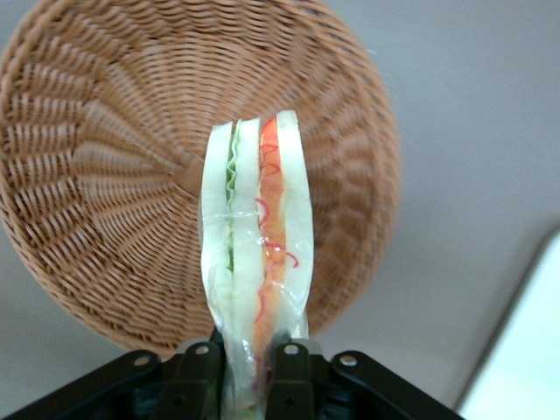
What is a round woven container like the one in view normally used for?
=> It is normally used for holding or serving things such as bread or fruit.
Find the distance between point (98, 130) and point (290, 279). (in mm)
=> Roughly 229 millimetres in a straight line.
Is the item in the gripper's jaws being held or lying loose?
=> Being held
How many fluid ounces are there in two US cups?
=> 16 fluid ounces
Distance, the sandwich at (255, 262) to point (289, 300)? (in mm)
=> That's roughly 19 millimetres.
Which sits further from the lens, point (539, 193) or the sandwich at (255, 262)?
=> Point (539, 193), by depth.
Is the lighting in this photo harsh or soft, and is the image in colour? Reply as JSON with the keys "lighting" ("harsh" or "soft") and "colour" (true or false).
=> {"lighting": "soft", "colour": true}
